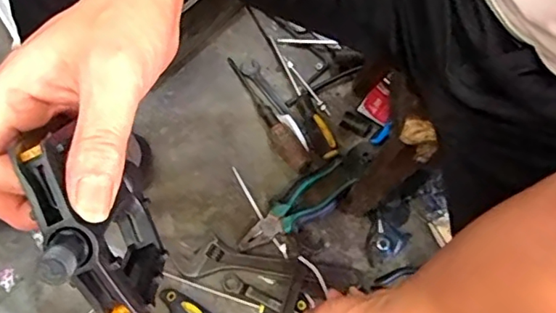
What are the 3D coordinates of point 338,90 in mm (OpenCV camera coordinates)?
(90, -102, 840)

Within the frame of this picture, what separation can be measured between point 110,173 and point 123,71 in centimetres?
4.4

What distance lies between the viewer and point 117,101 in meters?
0.21

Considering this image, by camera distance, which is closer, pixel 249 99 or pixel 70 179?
pixel 70 179

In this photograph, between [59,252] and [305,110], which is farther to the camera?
[305,110]

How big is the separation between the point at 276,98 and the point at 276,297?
0.29 metres

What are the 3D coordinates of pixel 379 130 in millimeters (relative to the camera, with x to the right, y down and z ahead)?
(144, -38, 807)

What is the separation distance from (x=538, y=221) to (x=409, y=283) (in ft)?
0.49

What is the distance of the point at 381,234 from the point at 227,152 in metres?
0.24

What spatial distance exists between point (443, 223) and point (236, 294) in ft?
0.96

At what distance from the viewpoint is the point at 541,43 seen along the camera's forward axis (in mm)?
353

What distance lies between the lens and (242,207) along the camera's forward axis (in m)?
0.74

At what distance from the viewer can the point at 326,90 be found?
837 millimetres

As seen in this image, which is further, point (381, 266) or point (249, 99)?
point (249, 99)

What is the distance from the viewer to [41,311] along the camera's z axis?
0.65m

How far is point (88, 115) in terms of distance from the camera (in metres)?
0.21

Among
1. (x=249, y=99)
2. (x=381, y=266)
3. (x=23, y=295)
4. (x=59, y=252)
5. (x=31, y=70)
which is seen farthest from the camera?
(x=249, y=99)

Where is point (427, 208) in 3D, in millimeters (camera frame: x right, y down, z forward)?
(197, 69, 759)

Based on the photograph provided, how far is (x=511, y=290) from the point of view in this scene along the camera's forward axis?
0.35 m

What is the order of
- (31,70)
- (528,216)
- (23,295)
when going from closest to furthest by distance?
(31,70), (528,216), (23,295)

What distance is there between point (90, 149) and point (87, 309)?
518mm

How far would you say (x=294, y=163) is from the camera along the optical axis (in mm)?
745

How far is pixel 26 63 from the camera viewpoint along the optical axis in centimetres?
22.2
